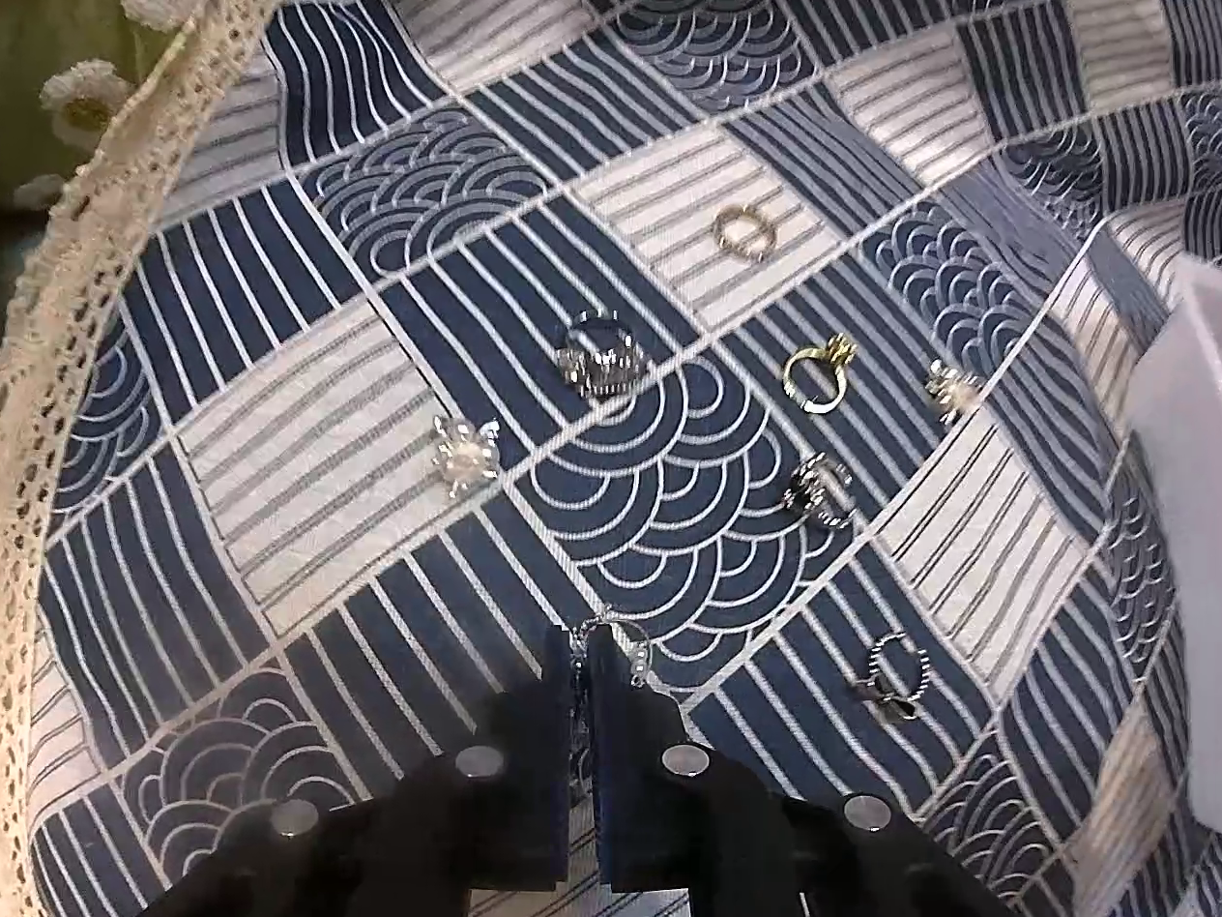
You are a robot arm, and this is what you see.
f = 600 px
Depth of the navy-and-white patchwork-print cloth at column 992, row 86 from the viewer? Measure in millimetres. 184 millimetres
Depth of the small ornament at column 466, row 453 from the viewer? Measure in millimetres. 156 millimetres
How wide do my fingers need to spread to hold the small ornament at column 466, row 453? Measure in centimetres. 1.7 centimetres
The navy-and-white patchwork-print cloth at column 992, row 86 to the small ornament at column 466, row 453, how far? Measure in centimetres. 30.8 centimetres
